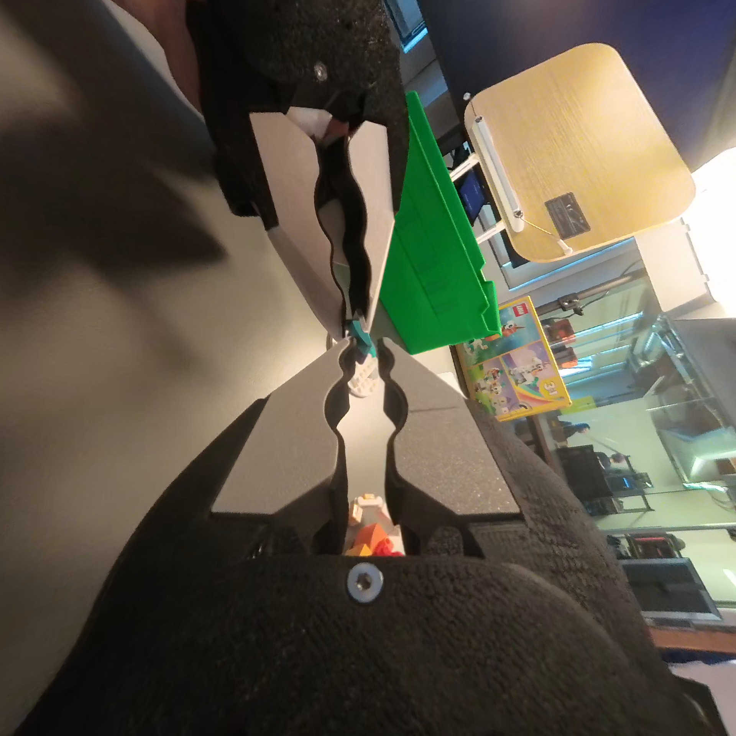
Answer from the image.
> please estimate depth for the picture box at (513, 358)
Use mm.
It's 516 mm away.
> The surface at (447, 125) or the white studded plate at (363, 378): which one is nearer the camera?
The white studded plate at (363, 378), it seems.
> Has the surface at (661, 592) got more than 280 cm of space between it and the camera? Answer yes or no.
No.
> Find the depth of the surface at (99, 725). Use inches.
1.5 in or so.
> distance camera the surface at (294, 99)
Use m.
Roughly 0.131 m.
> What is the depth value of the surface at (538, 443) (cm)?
The depth is 211.2 cm.
